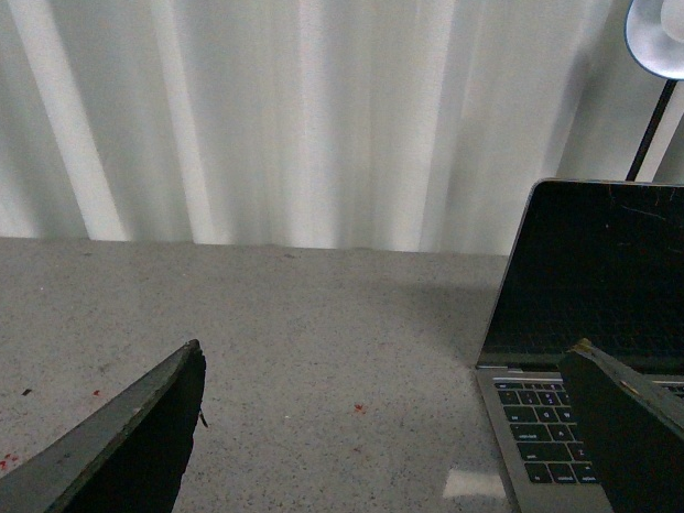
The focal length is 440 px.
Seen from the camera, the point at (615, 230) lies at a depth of 33cm.
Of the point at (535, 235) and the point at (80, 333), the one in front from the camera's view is the point at (535, 235).
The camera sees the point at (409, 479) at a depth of 33cm.
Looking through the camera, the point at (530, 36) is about 50cm away.
